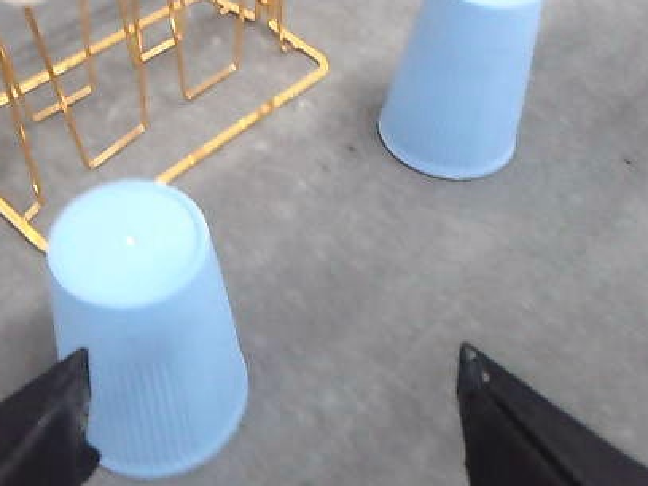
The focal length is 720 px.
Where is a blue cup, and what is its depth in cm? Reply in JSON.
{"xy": [454, 105], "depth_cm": 39.9}
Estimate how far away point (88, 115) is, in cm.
45.9
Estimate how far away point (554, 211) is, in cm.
41.5
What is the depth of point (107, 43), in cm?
50.5
